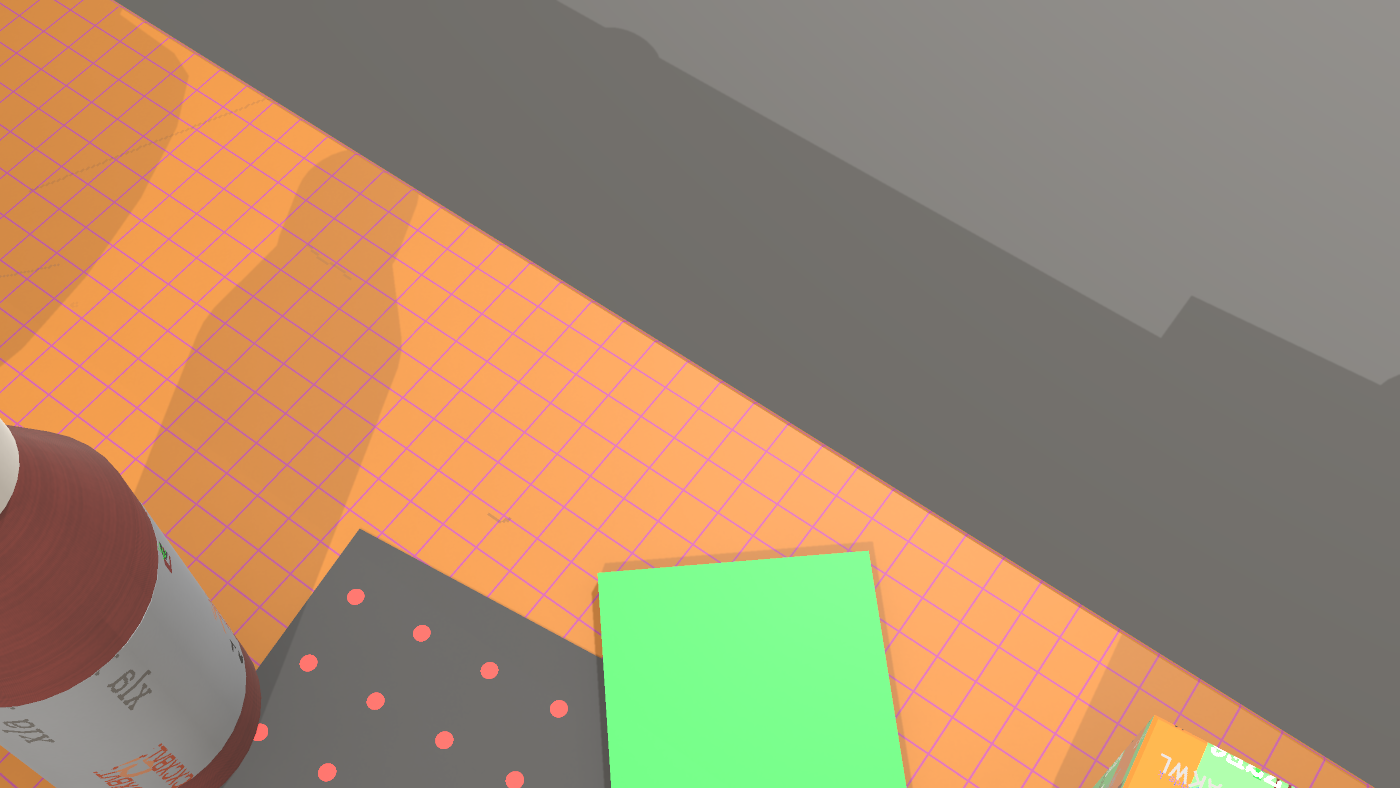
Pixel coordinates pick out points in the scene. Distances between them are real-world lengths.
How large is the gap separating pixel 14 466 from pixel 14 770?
0.137 m

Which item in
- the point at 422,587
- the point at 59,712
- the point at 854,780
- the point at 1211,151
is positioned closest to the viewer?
the point at 59,712

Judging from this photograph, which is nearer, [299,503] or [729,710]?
[729,710]

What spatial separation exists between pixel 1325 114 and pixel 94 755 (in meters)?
0.474

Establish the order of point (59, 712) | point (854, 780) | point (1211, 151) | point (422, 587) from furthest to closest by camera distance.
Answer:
1. point (1211, 151)
2. point (422, 587)
3. point (854, 780)
4. point (59, 712)

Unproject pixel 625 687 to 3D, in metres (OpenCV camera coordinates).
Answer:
(-0.018, 0.070, 0.366)

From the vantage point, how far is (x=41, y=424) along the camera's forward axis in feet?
1.330

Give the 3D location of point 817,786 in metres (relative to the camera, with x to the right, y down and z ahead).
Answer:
(0.027, 0.091, 0.354)

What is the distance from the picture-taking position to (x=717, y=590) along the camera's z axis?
37.8 cm

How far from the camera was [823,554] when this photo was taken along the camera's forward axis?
1.258 ft

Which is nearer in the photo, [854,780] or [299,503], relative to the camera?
[854,780]

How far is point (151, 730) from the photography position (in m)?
0.315

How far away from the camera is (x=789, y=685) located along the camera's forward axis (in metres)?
0.366

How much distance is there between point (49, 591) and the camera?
0.875 feet

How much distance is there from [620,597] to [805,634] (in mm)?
46

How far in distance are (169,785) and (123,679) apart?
0.183 feet

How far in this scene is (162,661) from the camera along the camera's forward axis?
304 mm

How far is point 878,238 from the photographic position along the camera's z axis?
0.806 metres

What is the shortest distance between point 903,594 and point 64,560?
0.658 ft

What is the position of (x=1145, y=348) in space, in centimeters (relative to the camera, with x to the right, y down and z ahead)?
(21.5, -2.2, 73.6)

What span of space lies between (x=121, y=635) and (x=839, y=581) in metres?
0.171

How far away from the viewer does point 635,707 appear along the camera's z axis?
36.3 centimetres

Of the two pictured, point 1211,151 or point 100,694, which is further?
point 1211,151
